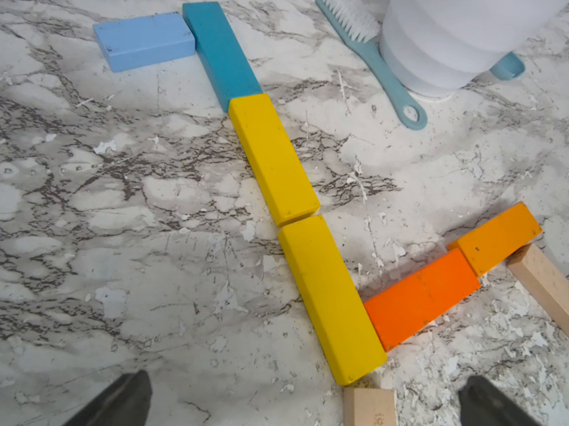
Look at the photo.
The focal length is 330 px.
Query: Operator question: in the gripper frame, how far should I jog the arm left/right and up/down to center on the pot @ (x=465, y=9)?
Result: 11.5 cm right, 9.7 cm up
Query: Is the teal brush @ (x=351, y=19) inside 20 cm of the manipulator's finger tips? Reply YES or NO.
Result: NO
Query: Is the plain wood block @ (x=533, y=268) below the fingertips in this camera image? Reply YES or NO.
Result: NO
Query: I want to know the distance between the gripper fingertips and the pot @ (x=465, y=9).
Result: 24.8 cm
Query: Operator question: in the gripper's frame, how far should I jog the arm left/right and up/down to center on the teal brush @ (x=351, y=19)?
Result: 4.9 cm right, 9.2 cm up
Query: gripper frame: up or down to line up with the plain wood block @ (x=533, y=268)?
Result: down
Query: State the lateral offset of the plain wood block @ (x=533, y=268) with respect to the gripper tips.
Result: 17.7 cm right
